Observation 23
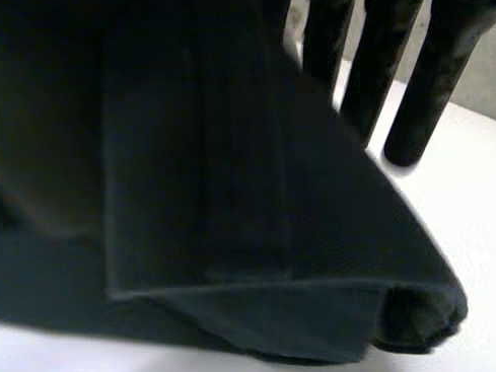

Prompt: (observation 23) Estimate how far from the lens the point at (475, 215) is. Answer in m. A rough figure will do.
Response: 0.35

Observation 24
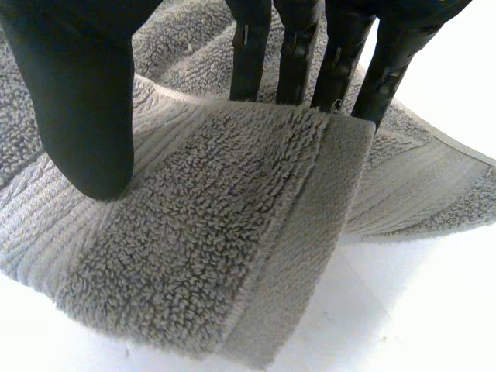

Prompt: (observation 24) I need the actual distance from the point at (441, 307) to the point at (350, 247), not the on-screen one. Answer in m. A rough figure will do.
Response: 0.05

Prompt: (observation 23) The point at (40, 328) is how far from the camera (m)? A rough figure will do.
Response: 0.19

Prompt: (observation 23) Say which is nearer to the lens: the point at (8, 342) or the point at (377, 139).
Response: point at (8, 342)

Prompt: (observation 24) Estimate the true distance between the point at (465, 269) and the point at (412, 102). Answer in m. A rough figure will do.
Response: 0.13

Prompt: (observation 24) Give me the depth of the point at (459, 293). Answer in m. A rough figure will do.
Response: 0.16

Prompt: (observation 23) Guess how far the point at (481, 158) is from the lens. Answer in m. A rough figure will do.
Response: 0.47

